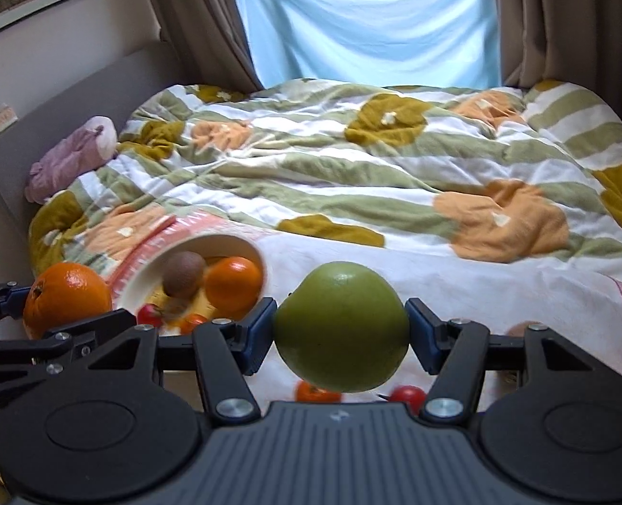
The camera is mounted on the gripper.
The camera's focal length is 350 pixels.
[INFO] measured depth of the quilt at pixel x=380, y=156: 869mm.
[INFO] nearer item, the bowl at pixel x=141, y=283 vs the green apple at pixel x=341, y=325: The green apple.
[INFO] range the bowl at pixel x=141, y=283 to the green apple at pixel x=341, y=325: 384mm.
[INFO] the spot at x=287, y=34 compared to the spot at x=327, y=206, nearer: The spot at x=327, y=206.
[INFO] the spot at x=166, y=142 distance from viewpoint: 1139mm.
[INFO] 3D dist the spot at x=188, y=285 to the spot at x=327, y=206: 462mm.
